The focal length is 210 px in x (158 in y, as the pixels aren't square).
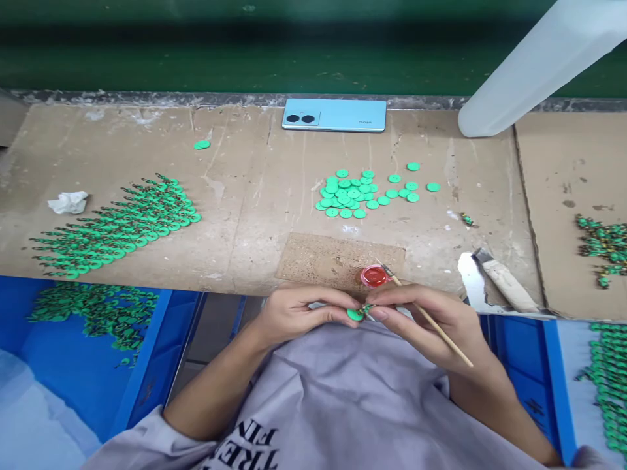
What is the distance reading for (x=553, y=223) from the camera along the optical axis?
288 mm

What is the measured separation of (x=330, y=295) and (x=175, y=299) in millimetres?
374

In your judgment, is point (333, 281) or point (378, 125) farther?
point (378, 125)

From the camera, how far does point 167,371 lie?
0.446 m

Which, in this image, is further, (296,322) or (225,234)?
(225,234)

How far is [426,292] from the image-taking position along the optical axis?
0.173m

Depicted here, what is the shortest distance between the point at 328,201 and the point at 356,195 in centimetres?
4.2

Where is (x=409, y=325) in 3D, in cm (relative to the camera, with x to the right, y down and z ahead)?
(8.0, 10.0, 17.6)

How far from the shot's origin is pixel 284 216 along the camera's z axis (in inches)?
11.93

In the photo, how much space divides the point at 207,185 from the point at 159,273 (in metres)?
0.184

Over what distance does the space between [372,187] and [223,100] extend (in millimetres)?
322

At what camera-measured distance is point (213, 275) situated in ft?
0.941

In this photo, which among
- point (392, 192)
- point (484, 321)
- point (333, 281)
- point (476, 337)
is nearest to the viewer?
point (476, 337)

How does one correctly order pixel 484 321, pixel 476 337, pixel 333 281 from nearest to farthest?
pixel 476 337 → pixel 333 281 → pixel 484 321

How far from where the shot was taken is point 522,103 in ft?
0.822

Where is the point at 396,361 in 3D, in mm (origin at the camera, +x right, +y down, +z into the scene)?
(126, 255, 318)

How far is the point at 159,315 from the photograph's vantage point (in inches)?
14.93

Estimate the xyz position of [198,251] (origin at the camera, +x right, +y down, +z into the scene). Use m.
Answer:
(-0.167, 0.032, 0.296)

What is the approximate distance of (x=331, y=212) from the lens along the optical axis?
0.299 m

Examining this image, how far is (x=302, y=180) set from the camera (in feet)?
1.038

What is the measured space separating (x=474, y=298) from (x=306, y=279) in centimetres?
22.0

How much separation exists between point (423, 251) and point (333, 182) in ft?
0.597

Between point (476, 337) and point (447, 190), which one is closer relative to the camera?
point (476, 337)
